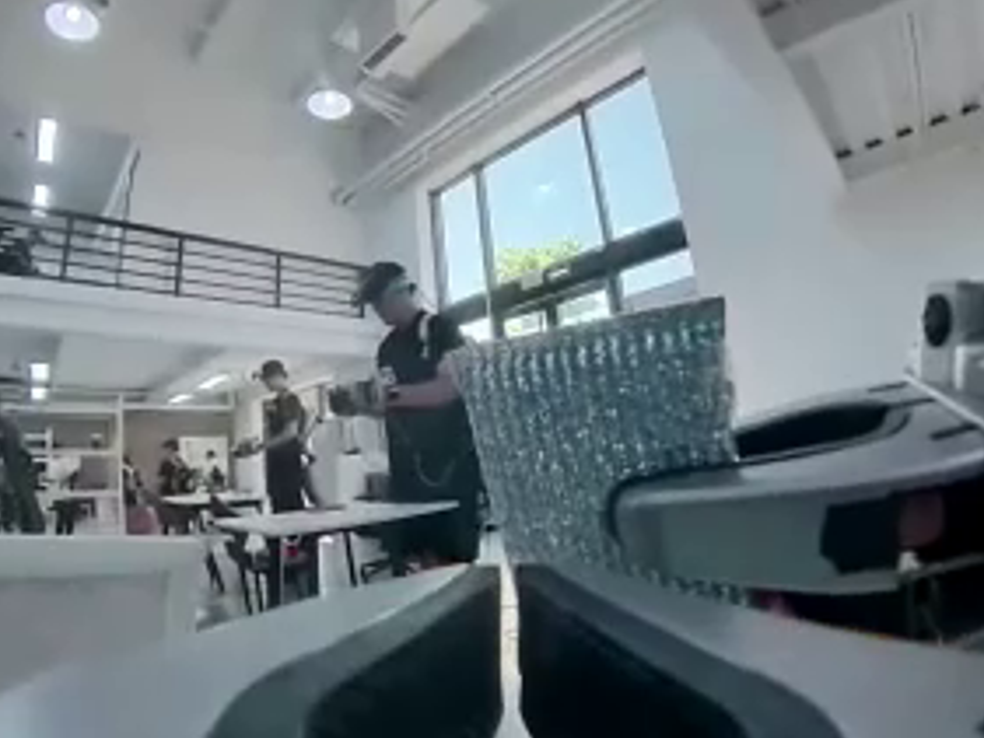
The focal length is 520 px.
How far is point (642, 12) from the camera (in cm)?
425.8
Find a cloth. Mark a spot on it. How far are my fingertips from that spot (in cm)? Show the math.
Where the fingertips would meet: pixel (532, 537), depth: about 11.0 cm
Cloth: pixel (604, 417), depth: about 15.1 cm
Ahead = object depth - fingertip depth = 15.1 - 11.0 = 4.1 cm
Right of the fingertips: about 2.4 cm
Down from the fingertips: about -1.8 cm
Total distance = sqrt(ahead^2 + right^2 + down^2) = sqrt(4.1^2 + 2.4^2 + (-1.8)^2) = 5.1 cm
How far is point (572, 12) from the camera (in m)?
4.511
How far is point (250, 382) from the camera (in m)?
5.790
